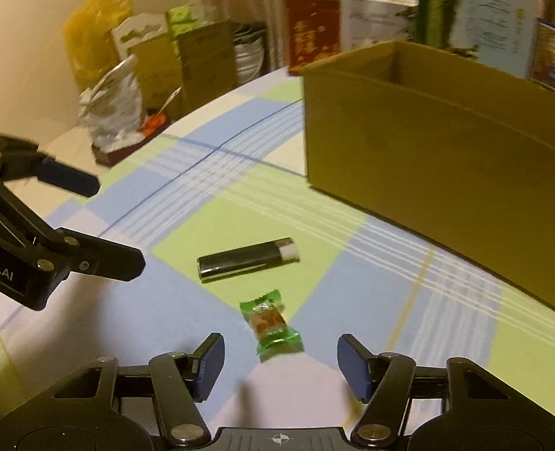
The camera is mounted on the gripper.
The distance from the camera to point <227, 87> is 52.3 inches.
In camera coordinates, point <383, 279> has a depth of 9.3 inches.
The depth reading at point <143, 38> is 47.0 inches.
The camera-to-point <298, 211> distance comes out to 11.8 inches.
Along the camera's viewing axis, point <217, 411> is 6.6 inches out.
